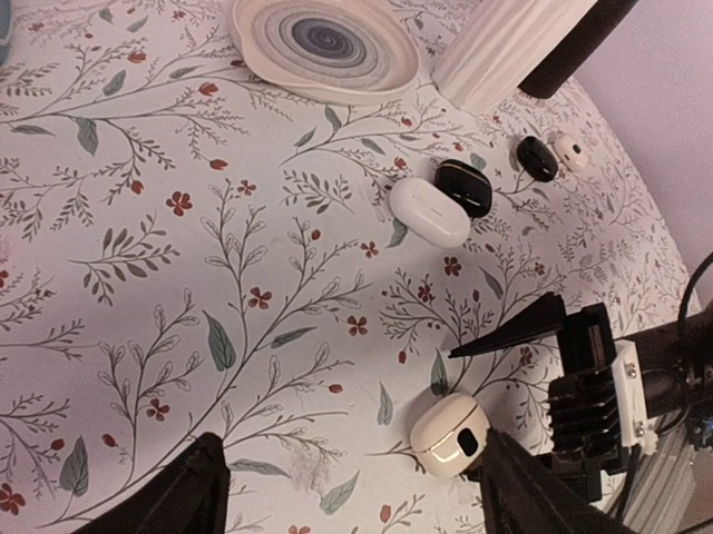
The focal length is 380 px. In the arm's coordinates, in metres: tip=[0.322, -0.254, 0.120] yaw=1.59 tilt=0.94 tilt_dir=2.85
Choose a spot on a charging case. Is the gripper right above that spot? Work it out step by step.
Charging case: pixel (449, 434)
Going straight down, the gripper lands at: (274, 437)
Offset right in the picture ≈ 0.098 m
Offset up in the picture ≈ 0.000 m
Picture right, in the arm's axes = (cos(yaw), sin(yaw)) = (cos(1.59), sin(1.59)) = (-0.019, 1.000)
Picture up, in the arm's axes = (-sin(yaw), cos(yaw)) = (-1.000, -0.019)
Move = offset right * picture right + offset up * picture up = 0.098 * (-0.019, 1.000) + 0.000 * (-1.000, -0.019) = (-0.002, 0.098) m
Target = tip + move = (0.322, -0.254) + (-0.002, 0.098) = (0.320, -0.156) m
Distance to move = sqrt((-0.002)^2 + 0.098^2) = 0.098 m
Lined up (within 0.02 m)? 0.098 >= 0.02, so no
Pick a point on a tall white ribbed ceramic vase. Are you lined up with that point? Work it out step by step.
Tall white ribbed ceramic vase: pixel (508, 36)
Going straight down, the gripper lands at: (274, 437)
Offset right in the picture ≈ 0.152 m
Offset up in the picture ≈ 0.307 m
Picture right, in the arm's axes = (cos(yaw), sin(yaw)) = (cos(1.59), sin(1.59)) = (-0.019, 1.000)
Picture up, in the arm's axes = (-sin(yaw), cos(yaw)) = (-1.000, -0.019)
Move = offset right * picture right + offset up * picture up = 0.152 * (-0.019, 1.000) + 0.307 * (-1.000, -0.019) = (-0.310, 0.146) m
Target = tip + move = (0.322, -0.254) + (-0.310, 0.146) = (0.012, -0.108) m
Distance to move = sqrt((-0.310)^2 + 0.146^2) = 0.343 m
Lined up (within 0.02 m)? 0.343 >= 0.02, so no
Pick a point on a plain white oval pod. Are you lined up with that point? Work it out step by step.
Plain white oval pod: pixel (435, 216)
Going straight down, the gripper lands at: (274, 437)
Offset right in the picture ≈ 0.098 m
Offset up in the picture ≈ 0.146 m
Picture right, in the arm's axes = (cos(yaw), sin(yaw)) = (cos(1.59), sin(1.59)) = (-0.019, 1.000)
Picture up, in the arm's axes = (-sin(yaw), cos(yaw)) = (-1.000, -0.019)
Move = offset right * picture right + offset up * picture up = 0.098 * (-0.019, 1.000) + 0.146 * (-1.000, -0.019) = (-0.148, 0.095) m
Target = tip + move = (0.322, -0.254) + (-0.148, 0.095) = (0.174, -0.159) m
Distance to move = sqrt((-0.148)^2 + 0.095^2) = 0.176 m
Lined up (within 0.02 m)? 0.176 >= 0.02, so no
